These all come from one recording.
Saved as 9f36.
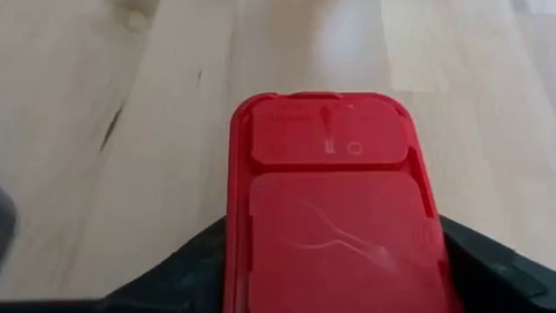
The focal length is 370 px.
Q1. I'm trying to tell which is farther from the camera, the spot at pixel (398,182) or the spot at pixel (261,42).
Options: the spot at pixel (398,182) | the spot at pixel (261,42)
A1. the spot at pixel (261,42)

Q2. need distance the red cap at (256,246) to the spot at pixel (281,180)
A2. 1.6 centimeters.

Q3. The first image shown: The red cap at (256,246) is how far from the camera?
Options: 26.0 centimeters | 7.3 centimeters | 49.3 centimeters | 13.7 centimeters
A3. 7.3 centimeters

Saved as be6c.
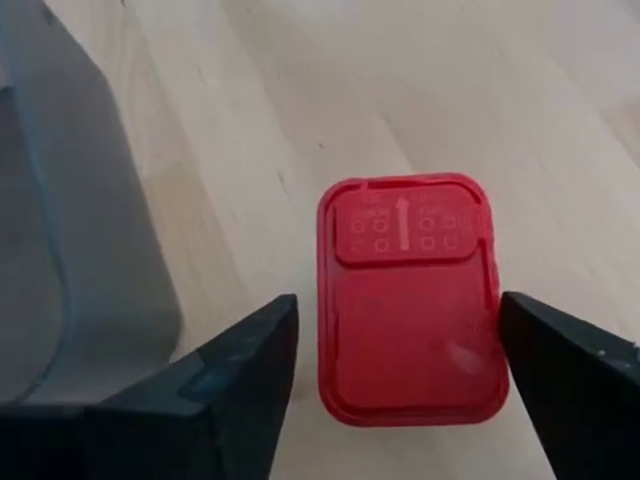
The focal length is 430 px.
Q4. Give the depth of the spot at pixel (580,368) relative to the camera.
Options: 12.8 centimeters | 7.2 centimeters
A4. 7.2 centimeters

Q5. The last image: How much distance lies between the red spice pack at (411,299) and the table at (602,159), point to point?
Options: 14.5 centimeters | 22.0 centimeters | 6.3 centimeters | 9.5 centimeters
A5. 14.5 centimeters

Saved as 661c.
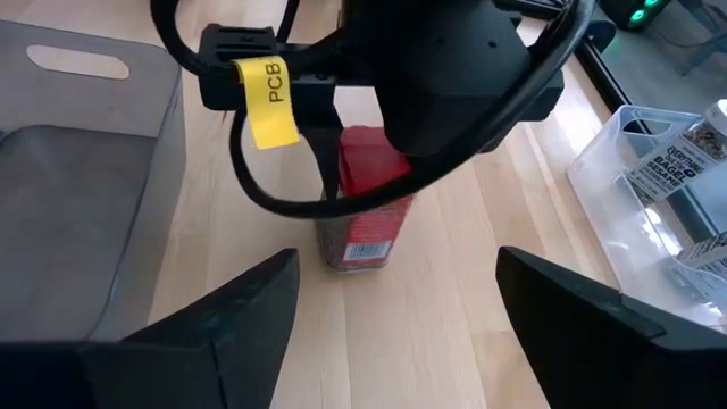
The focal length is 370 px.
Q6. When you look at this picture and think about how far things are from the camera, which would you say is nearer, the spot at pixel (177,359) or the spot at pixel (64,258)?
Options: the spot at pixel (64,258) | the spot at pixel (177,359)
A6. the spot at pixel (177,359)

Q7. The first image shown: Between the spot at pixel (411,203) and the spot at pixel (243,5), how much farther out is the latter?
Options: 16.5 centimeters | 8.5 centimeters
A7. 16.5 centimeters

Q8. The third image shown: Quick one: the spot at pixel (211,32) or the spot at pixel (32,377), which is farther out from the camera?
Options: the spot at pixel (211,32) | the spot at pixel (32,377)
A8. the spot at pixel (211,32)

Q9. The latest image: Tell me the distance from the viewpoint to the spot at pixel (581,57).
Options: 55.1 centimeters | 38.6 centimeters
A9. 55.1 centimeters

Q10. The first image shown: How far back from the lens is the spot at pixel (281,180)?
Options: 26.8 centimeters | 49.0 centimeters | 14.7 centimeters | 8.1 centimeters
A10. 8.1 centimeters

